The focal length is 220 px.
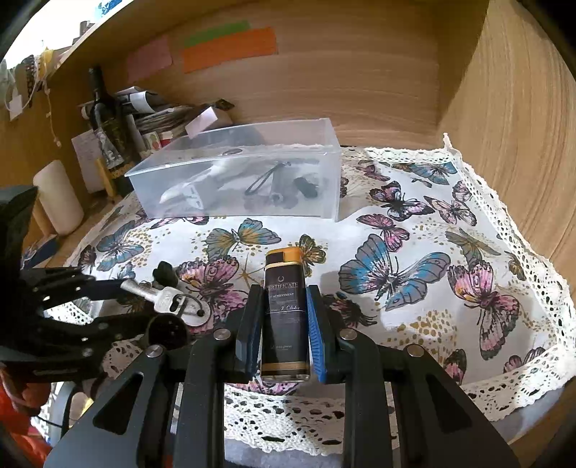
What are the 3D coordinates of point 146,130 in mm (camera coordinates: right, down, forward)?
(-267, -213, 336)

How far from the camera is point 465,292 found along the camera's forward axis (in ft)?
0.424

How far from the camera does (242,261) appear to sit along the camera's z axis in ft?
0.639

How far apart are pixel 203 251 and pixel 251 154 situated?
10.5 centimetres

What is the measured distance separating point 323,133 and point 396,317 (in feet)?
0.980

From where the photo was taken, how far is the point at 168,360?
0.065m

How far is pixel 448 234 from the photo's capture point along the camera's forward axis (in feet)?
0.545

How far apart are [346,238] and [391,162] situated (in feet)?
0.699

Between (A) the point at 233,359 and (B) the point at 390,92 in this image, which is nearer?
(A) the point at 233,359

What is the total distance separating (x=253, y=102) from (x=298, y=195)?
0.302m

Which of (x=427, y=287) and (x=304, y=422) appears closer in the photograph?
(x=304, y=422)

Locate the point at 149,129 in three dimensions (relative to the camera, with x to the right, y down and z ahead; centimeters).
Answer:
(-25.8, -21.3, 33.6)

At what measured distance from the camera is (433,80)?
27.1 cm

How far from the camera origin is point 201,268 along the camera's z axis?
0.639 feet

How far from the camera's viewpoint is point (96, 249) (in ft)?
0.757

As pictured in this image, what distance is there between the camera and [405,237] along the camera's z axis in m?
0.195

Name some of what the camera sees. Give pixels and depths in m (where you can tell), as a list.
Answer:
- clear plastic box (324, 144)
- black lighter (284, 310): 0.107 m

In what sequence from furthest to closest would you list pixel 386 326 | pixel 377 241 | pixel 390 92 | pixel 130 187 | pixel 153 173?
1. pixel 130 187
2. pixel 390 92
3. pixel 153 173
4. pixel 377 241
5. pixel 386 326
